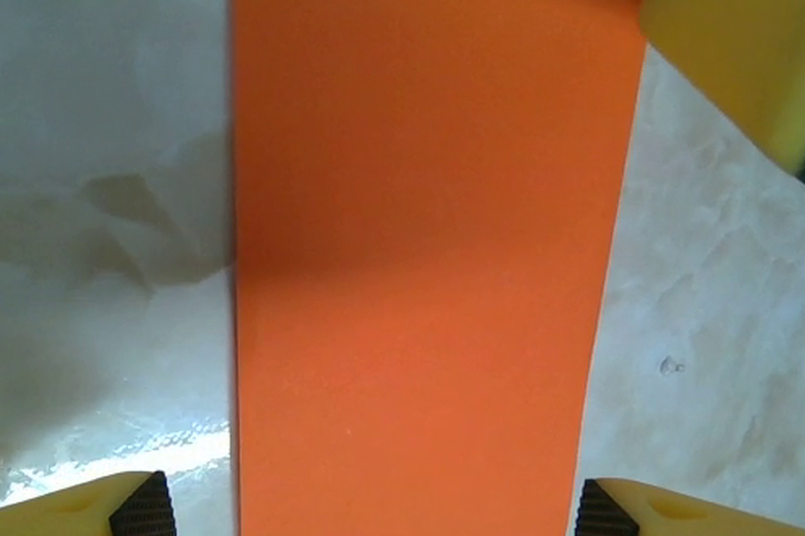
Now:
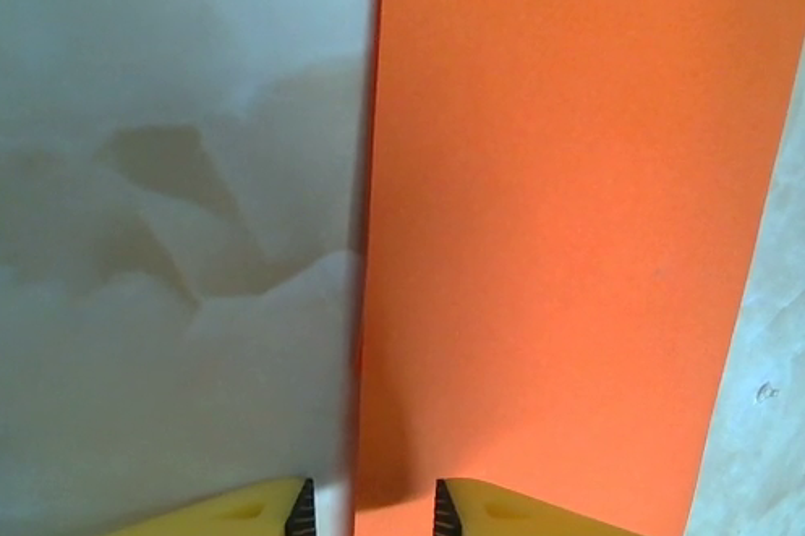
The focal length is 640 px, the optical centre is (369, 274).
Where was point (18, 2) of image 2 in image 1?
[29, 110]
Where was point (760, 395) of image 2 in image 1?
[664, 369]
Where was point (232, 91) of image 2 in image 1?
[163, 150]
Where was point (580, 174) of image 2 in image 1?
[435, 189]
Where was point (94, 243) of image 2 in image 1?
[82, 251]
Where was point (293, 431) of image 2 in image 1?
[233, 385]
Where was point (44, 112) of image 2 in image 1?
[46, 171]
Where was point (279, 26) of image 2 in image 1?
[190, 108]
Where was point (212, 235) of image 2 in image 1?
[159, 243]
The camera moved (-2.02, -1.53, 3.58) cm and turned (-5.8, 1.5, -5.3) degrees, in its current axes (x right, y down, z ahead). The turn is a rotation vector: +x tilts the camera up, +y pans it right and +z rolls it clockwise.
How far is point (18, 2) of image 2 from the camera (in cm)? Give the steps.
Match in image 1: (29, 110)
Lens distortion: small
Without the rotation = (29, 110) rotated by (5.8, -1.5, 5.3) degrees = (15, 2)
Disparity in x = 15 - 18 = -3 px, too small to triangulate
Depth ≈ 5.4 cm
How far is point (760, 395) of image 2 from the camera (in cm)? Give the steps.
Match in image 1: (664, 369)
Lens distortion: small
Without the rotation = (664, 369) rotated by (5.8, -1.5, 5.3) degrees = (634, 328)
Disparity in x = 634 - 760 = -126 px
Pixels from centre = 634 - 369 = 265 px
Depth = (focal length * move right - pixels from centre * move ahead) / disparity = (640 * (-2.02) - 265 * 3.58) / (-126) = (-1292.8 - 948.7) / (-126) = -2241.5 / (-126) = 17.8 cm
